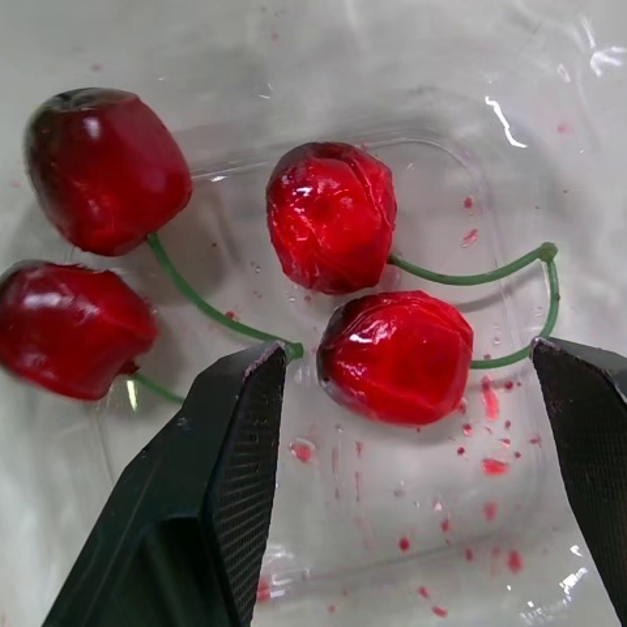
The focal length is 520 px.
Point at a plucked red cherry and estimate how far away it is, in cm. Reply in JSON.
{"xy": [331, 201], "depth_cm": 10.3}
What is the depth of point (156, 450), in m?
0.068
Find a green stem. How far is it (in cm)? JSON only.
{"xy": [145, 382], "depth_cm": 11.9}
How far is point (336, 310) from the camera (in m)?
0.121
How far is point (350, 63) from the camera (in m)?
0.129
